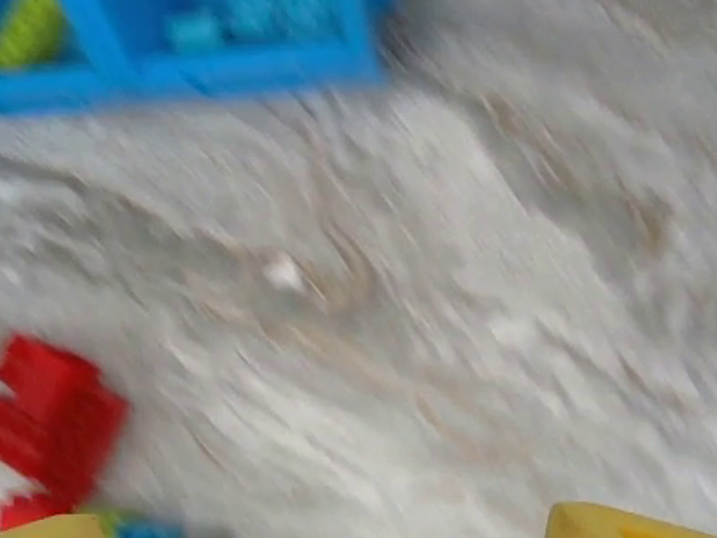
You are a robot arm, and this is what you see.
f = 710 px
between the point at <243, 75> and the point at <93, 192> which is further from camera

point at <93, 192>

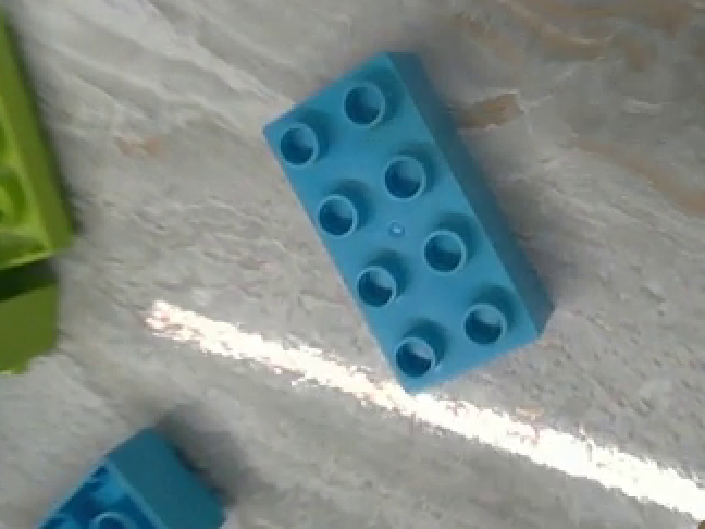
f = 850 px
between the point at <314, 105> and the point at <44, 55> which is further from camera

point at <44, 55>

